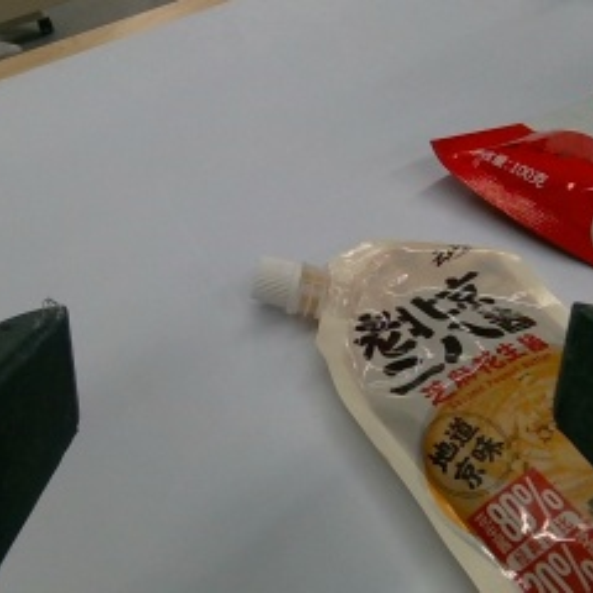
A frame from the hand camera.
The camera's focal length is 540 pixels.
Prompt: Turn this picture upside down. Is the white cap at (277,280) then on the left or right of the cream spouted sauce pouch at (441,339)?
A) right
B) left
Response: A) right

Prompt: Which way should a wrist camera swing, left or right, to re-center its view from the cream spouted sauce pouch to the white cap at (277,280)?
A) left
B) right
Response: A) left

